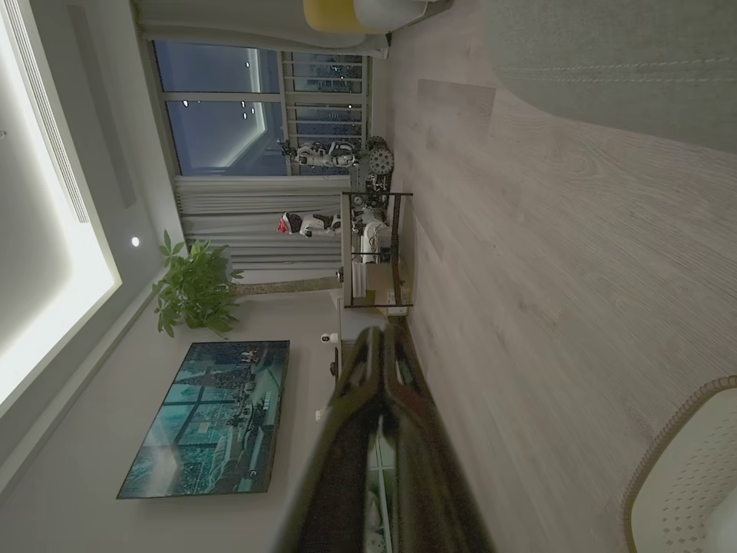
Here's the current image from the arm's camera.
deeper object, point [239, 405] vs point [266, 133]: point [266, 133]
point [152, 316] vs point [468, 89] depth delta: 6.6 feet
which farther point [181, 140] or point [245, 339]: point [181, 140]
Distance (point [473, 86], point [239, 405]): 7.0 feet
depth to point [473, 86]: 4.3 feet
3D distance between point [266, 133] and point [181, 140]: 2.8 feet
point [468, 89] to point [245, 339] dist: 7.8 feet
